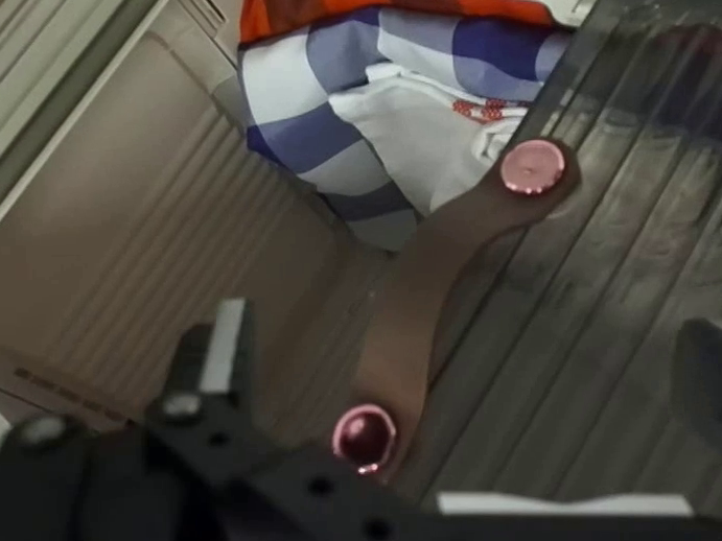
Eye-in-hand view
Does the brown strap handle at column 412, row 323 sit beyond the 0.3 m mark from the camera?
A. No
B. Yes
A.
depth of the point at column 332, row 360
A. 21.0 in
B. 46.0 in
A.
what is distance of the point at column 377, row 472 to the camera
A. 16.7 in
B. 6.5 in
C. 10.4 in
B.
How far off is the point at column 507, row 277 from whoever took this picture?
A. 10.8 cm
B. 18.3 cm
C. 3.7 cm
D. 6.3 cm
B.
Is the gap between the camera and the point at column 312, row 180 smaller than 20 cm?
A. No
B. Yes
A.
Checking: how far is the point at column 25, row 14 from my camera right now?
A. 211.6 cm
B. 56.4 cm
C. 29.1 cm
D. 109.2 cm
C.
